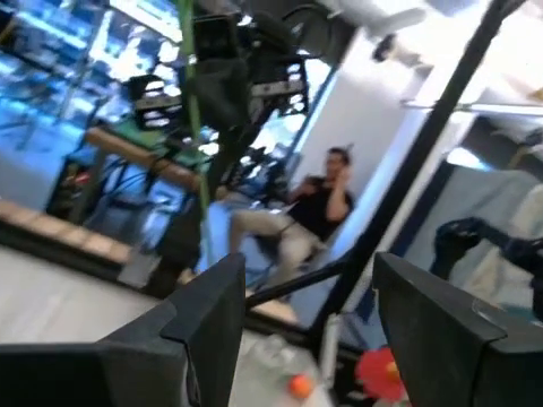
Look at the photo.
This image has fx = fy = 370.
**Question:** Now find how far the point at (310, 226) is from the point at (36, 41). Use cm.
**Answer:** 346.8 centimeters

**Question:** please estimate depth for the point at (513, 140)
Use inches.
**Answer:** 197.3 inches

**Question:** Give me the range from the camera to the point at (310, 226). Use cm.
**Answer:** 281.0 centimeters

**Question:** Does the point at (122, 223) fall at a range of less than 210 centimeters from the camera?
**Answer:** no

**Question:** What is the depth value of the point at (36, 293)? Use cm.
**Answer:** 60.1 centimeters

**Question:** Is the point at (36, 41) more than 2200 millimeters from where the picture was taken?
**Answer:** yes

